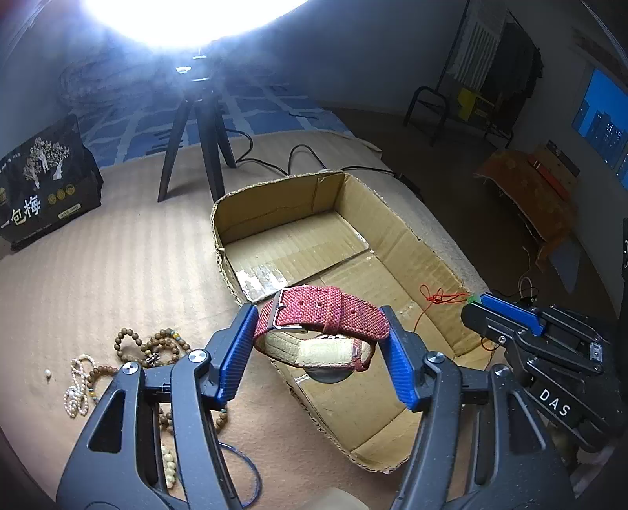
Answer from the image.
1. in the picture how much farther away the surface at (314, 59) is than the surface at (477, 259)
14.1 inches
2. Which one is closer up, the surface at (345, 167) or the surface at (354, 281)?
the surface at (354, 281)
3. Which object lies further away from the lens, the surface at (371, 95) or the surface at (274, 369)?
the surface at (371, 95)
